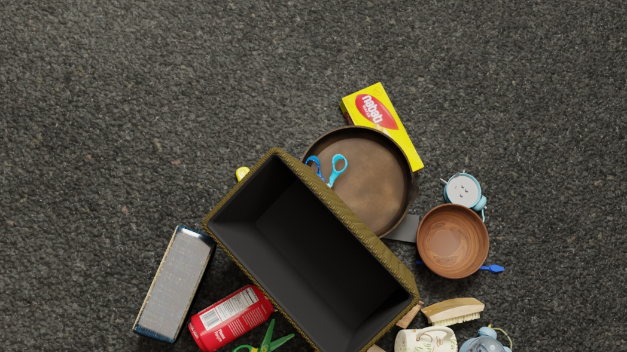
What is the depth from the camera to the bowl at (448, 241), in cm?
109.2
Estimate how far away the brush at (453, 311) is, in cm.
108.1
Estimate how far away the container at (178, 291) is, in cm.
94.7
